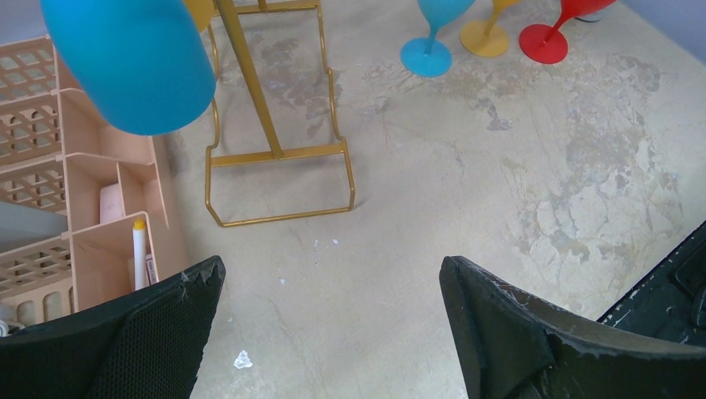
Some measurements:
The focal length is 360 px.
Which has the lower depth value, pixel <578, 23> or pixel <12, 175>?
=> pixel <12, 175>
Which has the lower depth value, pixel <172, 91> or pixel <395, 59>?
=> pixel <172, 91>
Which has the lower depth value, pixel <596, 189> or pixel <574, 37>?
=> pixel <596, 189>
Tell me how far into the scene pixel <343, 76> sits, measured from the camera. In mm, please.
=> 494
